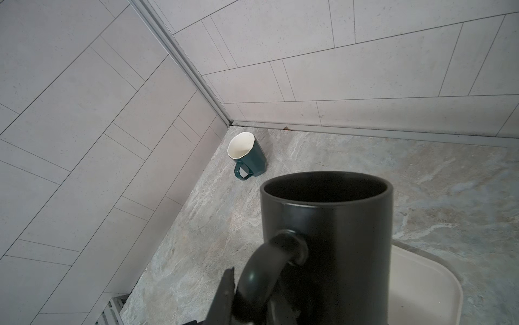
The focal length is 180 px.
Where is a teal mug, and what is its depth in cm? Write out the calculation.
Pixel: (246, 157)
Edge pixels: (239, 134), (254, 176)
Span in pixels = √((254 − 239)² + (176 − 134)²) = 45 px
True span ≈ 12.1 cm
Depth = focal length × true span / span in pixels = 180 × 12.1 / 45 = 48.4 cm
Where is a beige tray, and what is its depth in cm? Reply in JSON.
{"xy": [421, 281], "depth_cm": 28.8}
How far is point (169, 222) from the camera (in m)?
0.706
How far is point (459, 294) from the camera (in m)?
0.259
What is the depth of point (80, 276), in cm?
53.0
